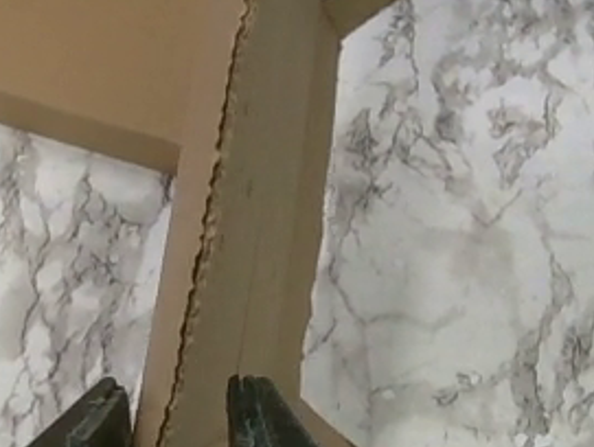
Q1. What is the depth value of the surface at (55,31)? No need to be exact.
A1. approximately 21 inches

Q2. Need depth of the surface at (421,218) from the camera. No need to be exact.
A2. approximately 20 inches

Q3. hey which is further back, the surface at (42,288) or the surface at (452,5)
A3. the surface at (452,5)

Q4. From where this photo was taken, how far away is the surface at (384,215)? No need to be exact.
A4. approximately 20 inches

